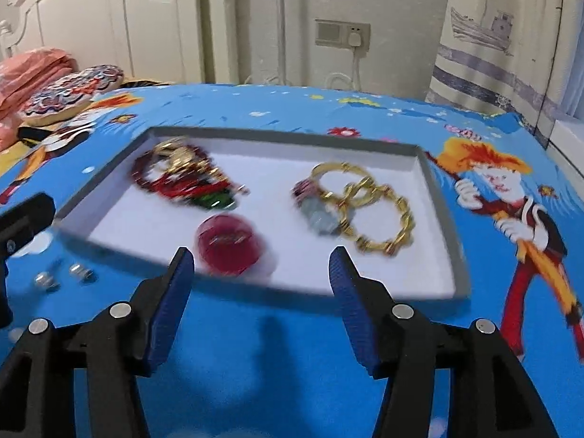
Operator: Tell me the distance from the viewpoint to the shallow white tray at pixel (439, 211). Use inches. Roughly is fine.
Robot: 8 in
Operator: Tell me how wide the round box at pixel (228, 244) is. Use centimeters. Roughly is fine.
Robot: 4 cm
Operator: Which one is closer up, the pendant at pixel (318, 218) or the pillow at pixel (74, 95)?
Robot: The pendant
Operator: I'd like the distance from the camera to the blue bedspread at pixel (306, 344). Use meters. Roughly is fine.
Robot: 0.14 m
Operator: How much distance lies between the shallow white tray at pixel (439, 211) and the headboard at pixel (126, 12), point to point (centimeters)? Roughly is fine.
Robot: 117 cm
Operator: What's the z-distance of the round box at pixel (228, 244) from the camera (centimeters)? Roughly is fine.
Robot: 18 cm
